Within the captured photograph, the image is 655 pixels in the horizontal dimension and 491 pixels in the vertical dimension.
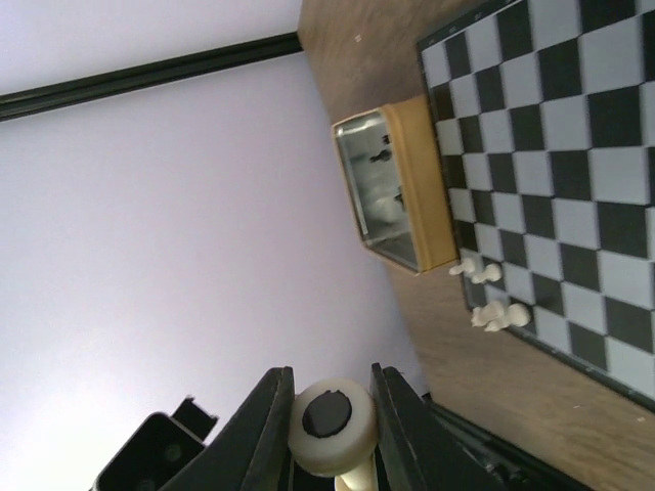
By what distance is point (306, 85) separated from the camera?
79.3cm

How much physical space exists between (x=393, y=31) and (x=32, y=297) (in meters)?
0.682

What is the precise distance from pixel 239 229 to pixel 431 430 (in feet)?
2.270

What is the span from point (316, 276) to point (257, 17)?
0.472m

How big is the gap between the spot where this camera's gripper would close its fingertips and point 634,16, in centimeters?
22.8

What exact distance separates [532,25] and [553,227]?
13.3 centimetres

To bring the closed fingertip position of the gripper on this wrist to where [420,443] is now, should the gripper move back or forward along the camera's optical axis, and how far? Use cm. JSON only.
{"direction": "back", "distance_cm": 3.5}

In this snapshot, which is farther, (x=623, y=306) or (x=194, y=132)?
(x=194, y=132)

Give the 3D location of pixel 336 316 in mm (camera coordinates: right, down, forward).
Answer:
(20, 131, 736)

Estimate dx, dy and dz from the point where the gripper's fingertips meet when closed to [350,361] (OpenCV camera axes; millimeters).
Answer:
(44, 178, 634)

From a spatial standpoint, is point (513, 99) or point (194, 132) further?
point (194, 132)

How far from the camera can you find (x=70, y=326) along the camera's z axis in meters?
0.658

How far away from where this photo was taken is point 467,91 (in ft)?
1.052

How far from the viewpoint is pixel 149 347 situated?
67.5 cm

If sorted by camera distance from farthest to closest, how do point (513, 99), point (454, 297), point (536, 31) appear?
point (454, 297) → point (513, 99) → point (536, 31)

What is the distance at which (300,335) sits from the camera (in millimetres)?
720

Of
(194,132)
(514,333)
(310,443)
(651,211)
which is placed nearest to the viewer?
(310,443)

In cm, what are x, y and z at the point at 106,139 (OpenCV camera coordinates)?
(-39.4, -19.1, 71.4)

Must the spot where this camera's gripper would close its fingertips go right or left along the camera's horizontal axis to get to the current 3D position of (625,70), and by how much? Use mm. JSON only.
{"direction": "right", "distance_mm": 152}

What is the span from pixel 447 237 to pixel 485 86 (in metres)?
0.164

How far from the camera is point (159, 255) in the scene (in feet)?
2.296

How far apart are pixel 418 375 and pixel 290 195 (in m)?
0.414

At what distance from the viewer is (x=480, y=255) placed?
0.380 m

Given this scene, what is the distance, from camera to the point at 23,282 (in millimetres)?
656

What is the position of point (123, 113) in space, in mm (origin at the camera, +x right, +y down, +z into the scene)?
(-370, -243, 725)

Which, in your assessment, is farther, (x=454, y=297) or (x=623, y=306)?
(x=454, y=297)

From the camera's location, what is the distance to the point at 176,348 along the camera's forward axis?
0.682 metres
